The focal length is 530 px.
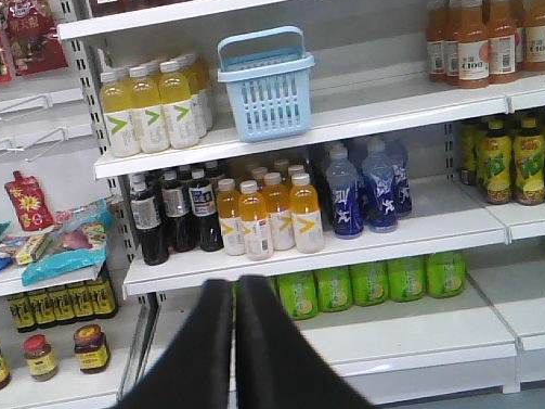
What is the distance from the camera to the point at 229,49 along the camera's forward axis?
1.379 m

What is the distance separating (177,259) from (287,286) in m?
0.302

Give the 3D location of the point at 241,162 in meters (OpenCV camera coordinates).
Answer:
(-0.079, -0.106, 1.337)

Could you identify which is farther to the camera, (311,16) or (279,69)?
(311,16)

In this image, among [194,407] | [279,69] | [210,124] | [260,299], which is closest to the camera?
[194,407]

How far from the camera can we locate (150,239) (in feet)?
4.220

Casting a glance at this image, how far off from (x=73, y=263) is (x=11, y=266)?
0.203 metres

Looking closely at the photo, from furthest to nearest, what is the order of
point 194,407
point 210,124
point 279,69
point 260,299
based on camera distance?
point 210,124 > point 279,69 > point 260,299 > point 194,407

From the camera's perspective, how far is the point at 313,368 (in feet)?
0.269

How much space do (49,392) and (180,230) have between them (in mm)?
503

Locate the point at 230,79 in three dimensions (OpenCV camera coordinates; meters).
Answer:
(-0.083, -0.244, 1.035)

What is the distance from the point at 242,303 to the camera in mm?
102

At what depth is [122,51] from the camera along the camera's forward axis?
1388 mm

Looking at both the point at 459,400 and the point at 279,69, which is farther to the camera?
the point at 459,400

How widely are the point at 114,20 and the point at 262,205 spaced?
0.505 m

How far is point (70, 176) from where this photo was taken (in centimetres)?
148.6

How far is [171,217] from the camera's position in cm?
132.5

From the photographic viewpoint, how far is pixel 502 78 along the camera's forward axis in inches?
48.62

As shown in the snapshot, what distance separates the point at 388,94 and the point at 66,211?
942 mm

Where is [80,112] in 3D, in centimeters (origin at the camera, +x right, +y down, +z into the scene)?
(-52.2, -25.0, 141.4)

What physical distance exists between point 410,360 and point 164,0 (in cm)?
96.4

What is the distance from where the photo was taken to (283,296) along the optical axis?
1438 millimetres
